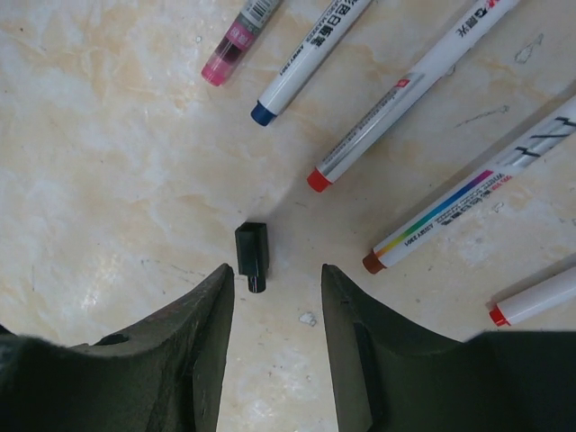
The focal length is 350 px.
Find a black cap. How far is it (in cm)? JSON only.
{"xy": [251, 255], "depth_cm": 16.4}
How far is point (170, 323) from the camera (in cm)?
8.3
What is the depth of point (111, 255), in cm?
20.1
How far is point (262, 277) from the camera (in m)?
0.17
